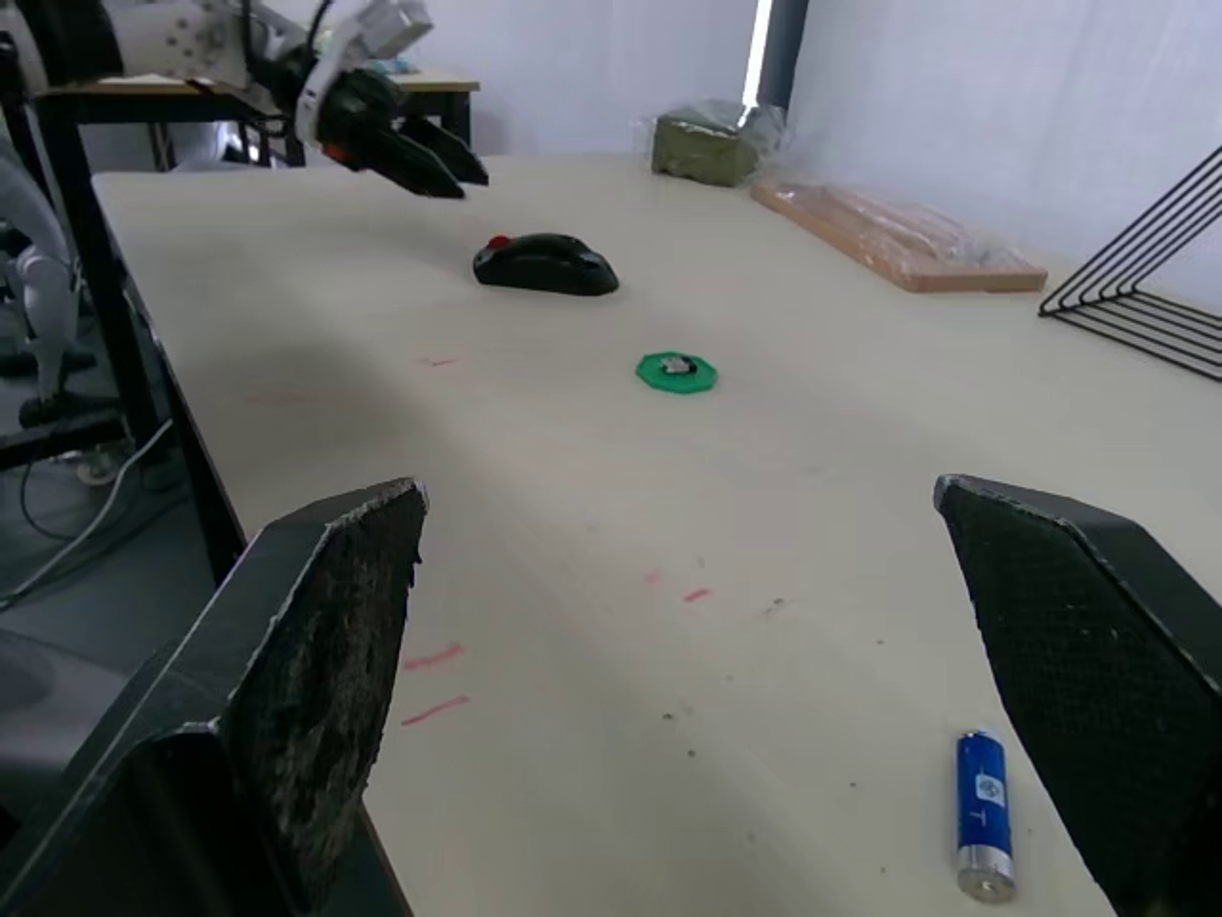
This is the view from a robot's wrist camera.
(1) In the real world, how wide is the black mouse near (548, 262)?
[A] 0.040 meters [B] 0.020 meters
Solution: [A] 0.040 meters
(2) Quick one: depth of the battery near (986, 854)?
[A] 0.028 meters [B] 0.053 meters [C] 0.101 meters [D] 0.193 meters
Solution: [D] 0.193 meters
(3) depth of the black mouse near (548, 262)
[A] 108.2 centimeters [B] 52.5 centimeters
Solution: [B] 52.5 centimeters
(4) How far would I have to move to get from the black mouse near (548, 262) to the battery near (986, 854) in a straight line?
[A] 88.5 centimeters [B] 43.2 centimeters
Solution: [B] 43.2 centimeters
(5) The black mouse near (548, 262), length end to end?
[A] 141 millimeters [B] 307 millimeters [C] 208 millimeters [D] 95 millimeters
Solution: [D] 95 millimeters
